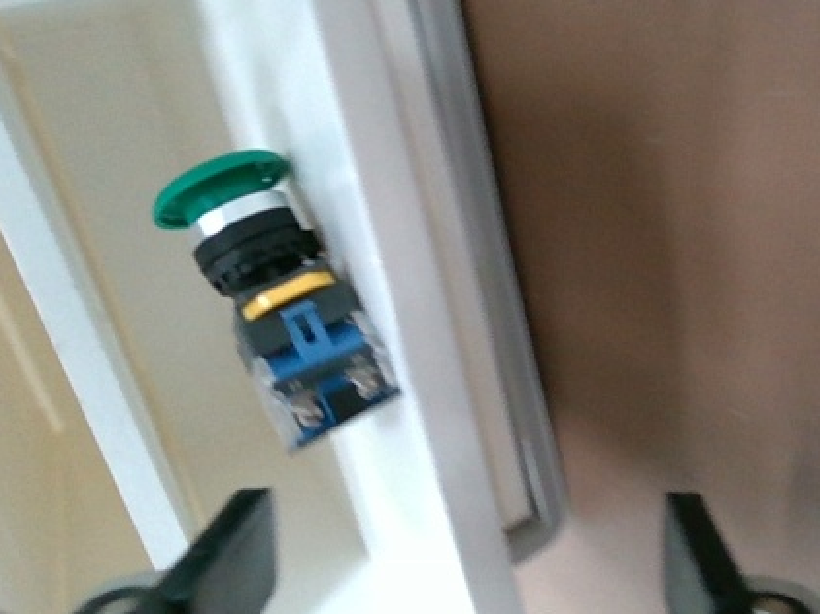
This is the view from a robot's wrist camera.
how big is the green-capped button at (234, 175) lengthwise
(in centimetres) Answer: 3.8 centimetres
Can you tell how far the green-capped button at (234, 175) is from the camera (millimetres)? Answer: 210 millimetres
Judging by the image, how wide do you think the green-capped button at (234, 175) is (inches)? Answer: 0.5 inches
